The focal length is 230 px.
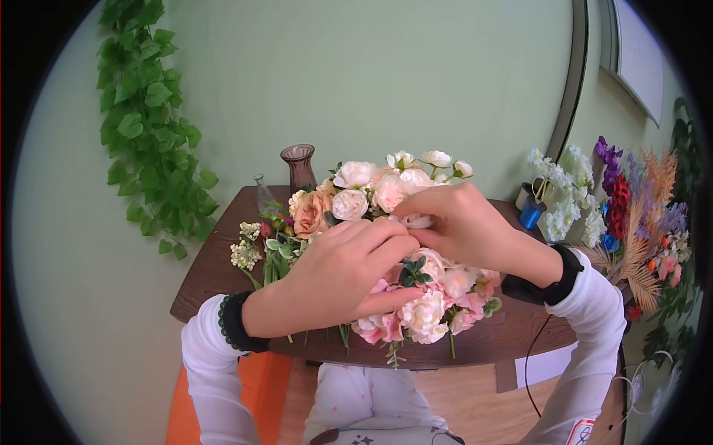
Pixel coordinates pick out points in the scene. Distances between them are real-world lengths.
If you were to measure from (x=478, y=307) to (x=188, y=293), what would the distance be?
67.5 centimetres

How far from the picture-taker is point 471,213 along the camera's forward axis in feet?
0.54

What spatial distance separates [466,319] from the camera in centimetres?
22.9

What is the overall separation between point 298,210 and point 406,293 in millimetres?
172

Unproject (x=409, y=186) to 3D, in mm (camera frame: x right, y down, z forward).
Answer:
(52, -50, 241)

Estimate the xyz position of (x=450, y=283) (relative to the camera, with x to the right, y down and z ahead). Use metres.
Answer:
(0.088, 0.050, 0.210)

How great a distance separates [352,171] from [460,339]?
426 mm

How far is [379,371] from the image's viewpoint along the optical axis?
52.9 cm

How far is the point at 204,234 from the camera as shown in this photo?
2.263 feet

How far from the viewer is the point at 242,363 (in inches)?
27.37

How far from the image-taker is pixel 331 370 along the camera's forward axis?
1.791ft

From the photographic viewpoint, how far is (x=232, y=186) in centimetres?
84.0

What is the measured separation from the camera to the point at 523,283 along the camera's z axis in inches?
7.65

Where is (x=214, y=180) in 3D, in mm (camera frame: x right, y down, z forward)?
(-495, -177, 641)

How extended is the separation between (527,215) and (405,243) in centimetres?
74.5

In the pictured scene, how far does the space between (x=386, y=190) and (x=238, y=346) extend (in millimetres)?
229

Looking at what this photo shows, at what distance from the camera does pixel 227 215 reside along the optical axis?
733mm

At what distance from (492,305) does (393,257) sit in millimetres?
195
